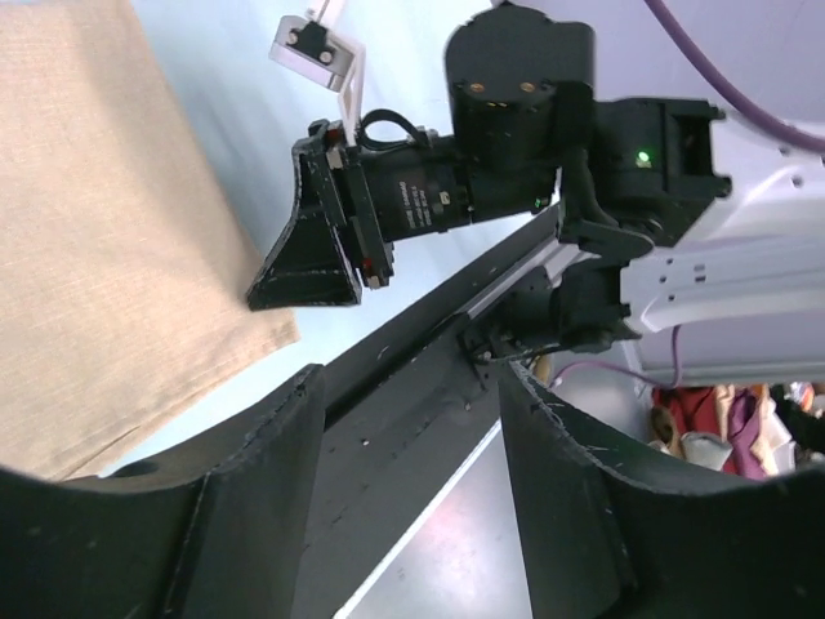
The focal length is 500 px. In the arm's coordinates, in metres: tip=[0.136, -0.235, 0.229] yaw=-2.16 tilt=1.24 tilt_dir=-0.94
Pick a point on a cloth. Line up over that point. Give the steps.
Cloth: at (130, 263)
Where the gripper would land: (157, 395)
Error right in the picture ≈ -0.023 m
Error up in the picture ≈ 0.078 m
Picture right, in the arm's axes = (cos(yaw), sin(yaw)) = (cos(-2.16), sin(-2.16)) = (-0.556, -0.831)
Picture up, in the arm's axes = (-sin(yaw), cos(yaw)) = (0.831, -0.556)
Move = error right × picture right + error up × picture up = -0.023 × (-0.556, -0.831) + 0.078 × (0.831, -0.556) = (0.078, -0.024) m
Goal = tip + move = (0.136, -0.235) + (0.078, -0.024) = (0.214, -0.259) m
Distance to move = √(0.078² + (-0.024)²) = 0.082 m
Already lined up (within 0.02 m)? 0.082 ≥ 0.02, so no
